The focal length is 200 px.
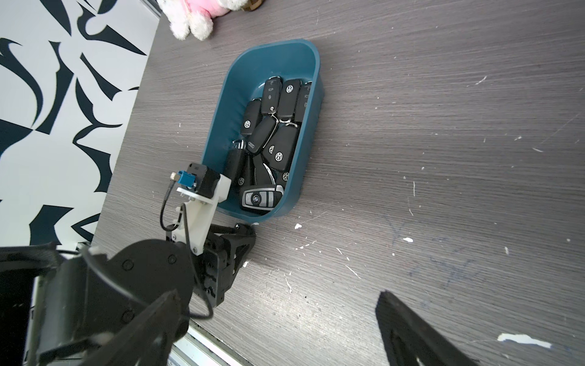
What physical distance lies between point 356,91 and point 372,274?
23.5 cm

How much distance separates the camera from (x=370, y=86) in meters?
0.29

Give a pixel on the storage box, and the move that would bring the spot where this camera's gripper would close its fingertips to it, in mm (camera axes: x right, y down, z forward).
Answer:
[303, 60], offset (28, -222, 210)

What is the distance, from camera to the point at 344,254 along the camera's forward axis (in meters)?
0.27

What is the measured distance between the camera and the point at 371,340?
0.24m

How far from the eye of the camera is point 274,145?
323 millimetres

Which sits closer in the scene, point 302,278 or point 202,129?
point 302,278

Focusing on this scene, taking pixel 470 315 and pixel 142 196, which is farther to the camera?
pixel 142 196

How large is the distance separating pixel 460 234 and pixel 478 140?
99 millimetres

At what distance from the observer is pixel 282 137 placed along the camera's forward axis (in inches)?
12.16

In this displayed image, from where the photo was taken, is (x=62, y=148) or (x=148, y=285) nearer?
(x=148, y=285)

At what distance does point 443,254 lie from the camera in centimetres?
22.0

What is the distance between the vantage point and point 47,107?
509mm

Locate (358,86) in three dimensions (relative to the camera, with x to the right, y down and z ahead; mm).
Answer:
(110, -134, 302)

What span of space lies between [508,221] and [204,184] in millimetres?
317

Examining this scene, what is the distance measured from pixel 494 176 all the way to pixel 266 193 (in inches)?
10.27

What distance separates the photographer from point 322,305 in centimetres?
26.9

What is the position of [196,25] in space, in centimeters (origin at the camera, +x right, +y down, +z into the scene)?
(-20.0, -33.8, 46.8)
